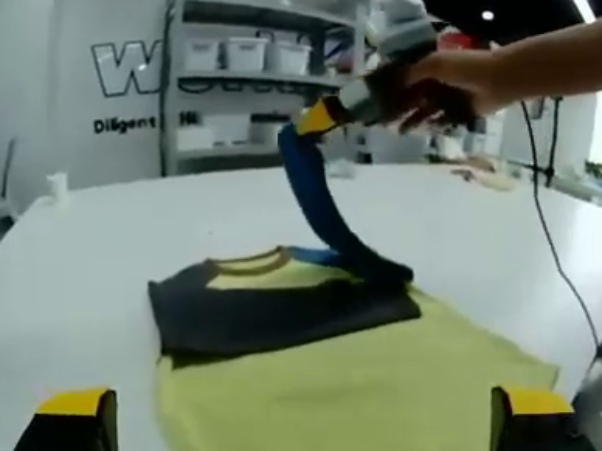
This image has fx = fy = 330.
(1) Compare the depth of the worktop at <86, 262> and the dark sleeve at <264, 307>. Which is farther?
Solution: the worktop
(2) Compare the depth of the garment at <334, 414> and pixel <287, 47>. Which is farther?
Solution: pixel <287, 47>
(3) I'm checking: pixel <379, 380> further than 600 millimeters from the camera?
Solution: no
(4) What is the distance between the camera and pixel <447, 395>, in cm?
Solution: 24.8 centimeters
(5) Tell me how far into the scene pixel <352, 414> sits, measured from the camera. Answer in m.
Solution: 0.233 meters
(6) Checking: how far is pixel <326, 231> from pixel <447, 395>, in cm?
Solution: 22.6 centimeters
